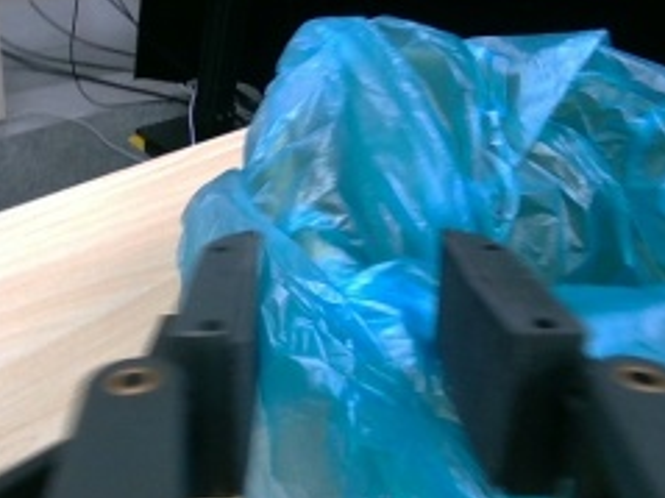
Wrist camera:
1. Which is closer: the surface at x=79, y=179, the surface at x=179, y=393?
the surface at x=179, y=393
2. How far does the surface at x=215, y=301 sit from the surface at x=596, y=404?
48 mm
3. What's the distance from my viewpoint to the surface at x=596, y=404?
67 mm
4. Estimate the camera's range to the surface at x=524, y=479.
79 mm
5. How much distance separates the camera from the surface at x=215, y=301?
82 mm
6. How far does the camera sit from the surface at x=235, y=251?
97 mm
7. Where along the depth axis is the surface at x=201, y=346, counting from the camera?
73 mm
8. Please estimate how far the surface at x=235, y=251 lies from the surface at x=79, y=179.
1568 mm
